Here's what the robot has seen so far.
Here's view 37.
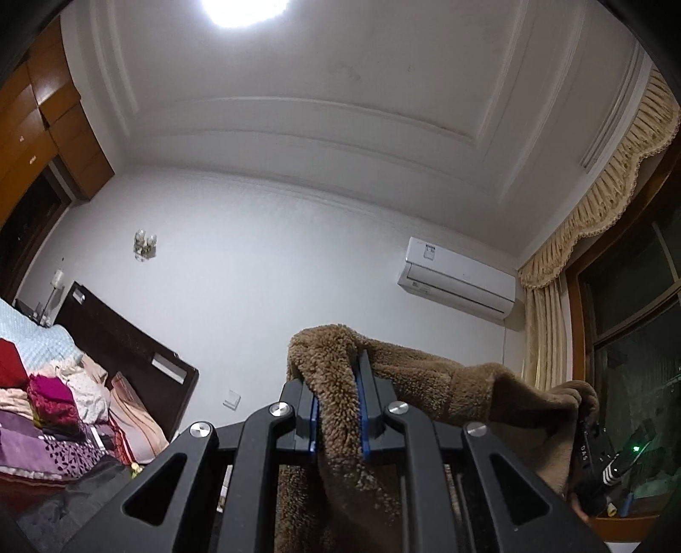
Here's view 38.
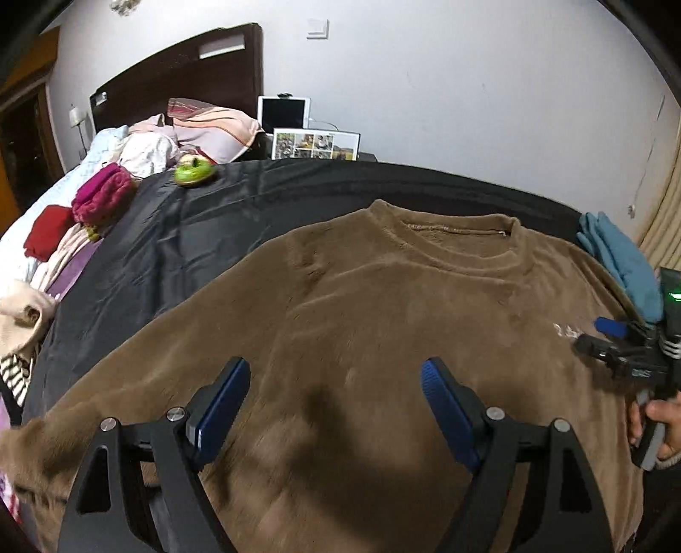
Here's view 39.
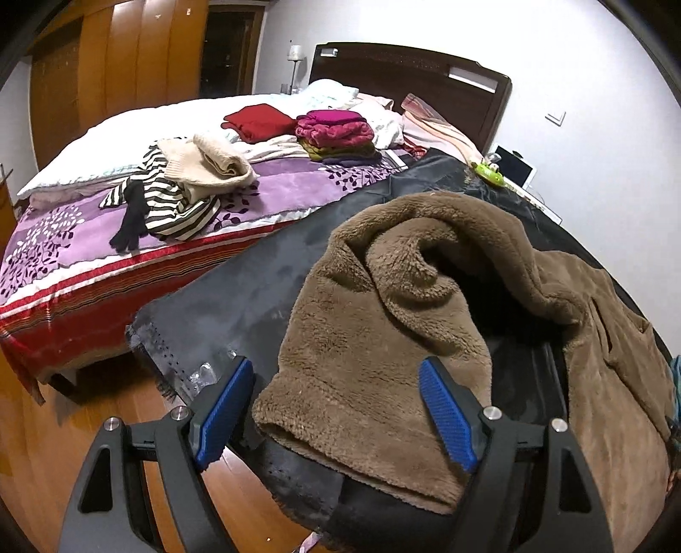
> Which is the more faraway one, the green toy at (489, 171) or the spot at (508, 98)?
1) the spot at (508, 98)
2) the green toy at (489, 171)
1
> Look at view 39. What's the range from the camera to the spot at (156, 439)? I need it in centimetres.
5 cm
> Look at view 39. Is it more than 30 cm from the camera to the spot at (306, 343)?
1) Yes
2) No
2
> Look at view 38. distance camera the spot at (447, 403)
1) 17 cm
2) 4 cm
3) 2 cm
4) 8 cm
4
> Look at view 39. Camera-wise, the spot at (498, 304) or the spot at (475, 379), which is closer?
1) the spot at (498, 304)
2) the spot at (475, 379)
2
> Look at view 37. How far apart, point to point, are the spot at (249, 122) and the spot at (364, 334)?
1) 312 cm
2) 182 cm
2
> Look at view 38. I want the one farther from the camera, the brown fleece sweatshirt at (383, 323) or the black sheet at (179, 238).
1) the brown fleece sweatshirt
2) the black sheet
2
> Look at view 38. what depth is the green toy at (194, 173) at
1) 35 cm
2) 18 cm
1
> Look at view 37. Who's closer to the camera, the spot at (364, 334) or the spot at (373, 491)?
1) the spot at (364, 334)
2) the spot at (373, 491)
2
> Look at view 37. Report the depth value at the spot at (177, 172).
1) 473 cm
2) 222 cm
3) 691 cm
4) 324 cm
2
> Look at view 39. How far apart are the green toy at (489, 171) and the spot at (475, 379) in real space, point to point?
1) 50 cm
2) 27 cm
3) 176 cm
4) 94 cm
1
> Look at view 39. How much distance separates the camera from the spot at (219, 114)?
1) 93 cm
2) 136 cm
1
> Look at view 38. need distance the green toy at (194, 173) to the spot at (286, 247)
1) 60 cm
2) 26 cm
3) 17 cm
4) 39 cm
2
